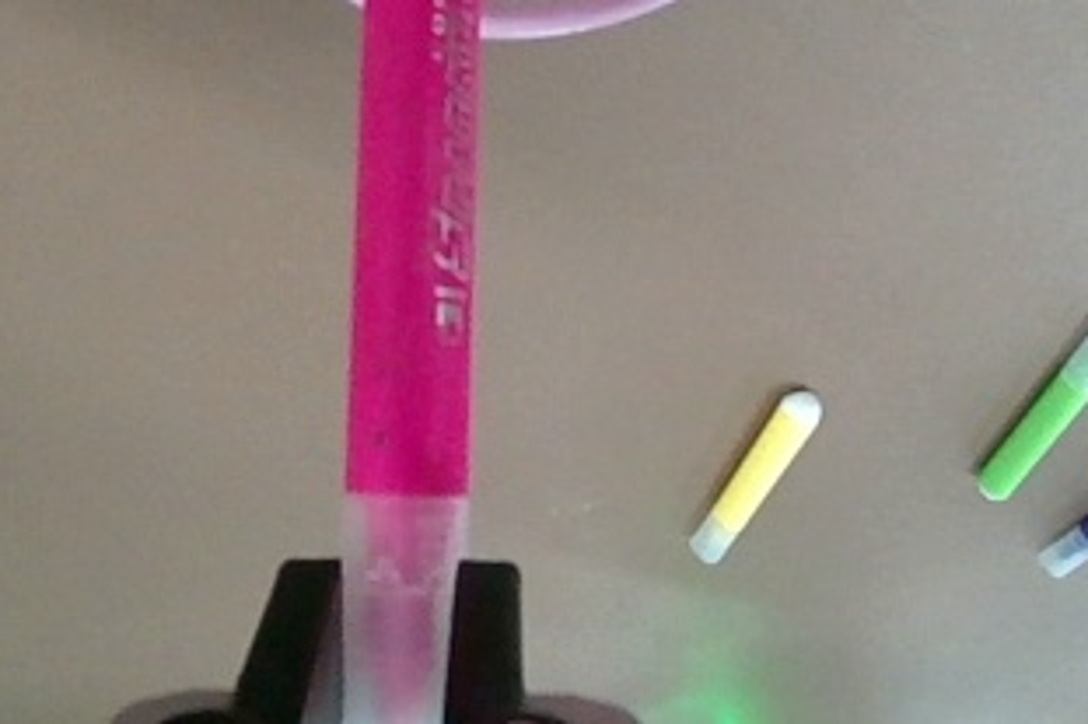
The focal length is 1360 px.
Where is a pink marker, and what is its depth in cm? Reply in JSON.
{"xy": [418, 43], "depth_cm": 16.3}
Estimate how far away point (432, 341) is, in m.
0.16
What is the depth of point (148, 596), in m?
0.59
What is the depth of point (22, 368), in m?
0.44
